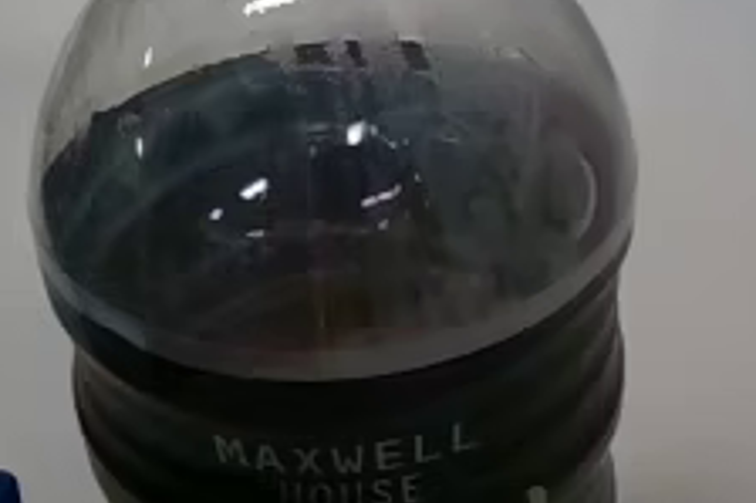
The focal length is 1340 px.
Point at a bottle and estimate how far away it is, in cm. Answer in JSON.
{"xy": [339, 386], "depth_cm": 13.0}
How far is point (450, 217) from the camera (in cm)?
13.1
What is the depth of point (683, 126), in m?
0.389
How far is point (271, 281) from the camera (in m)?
0.127
